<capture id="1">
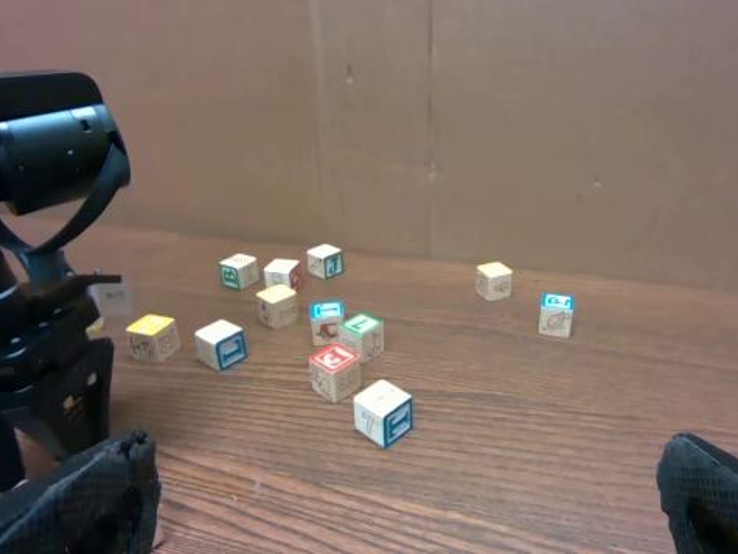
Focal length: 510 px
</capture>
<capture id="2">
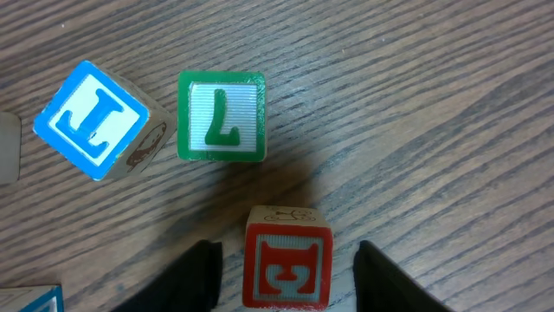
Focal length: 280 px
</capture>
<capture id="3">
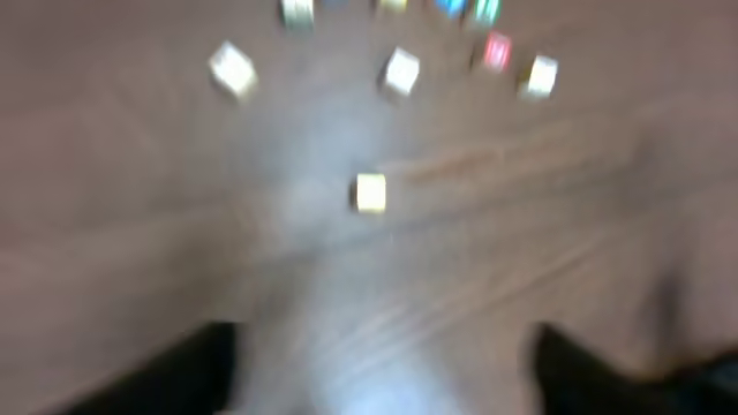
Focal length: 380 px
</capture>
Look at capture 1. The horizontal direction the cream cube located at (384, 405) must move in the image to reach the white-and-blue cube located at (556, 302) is right.
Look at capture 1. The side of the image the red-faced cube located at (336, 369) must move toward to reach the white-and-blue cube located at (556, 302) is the right.
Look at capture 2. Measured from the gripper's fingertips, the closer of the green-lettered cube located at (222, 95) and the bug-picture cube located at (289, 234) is the bug-picture cube.
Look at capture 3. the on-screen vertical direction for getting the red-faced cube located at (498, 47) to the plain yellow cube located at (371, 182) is down
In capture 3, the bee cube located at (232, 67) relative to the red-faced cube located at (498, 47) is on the left.
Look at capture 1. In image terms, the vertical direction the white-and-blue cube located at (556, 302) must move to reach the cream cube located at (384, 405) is down.
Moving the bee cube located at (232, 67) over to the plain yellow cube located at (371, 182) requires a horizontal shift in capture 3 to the right.
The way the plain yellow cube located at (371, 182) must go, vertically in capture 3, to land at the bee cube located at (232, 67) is up.
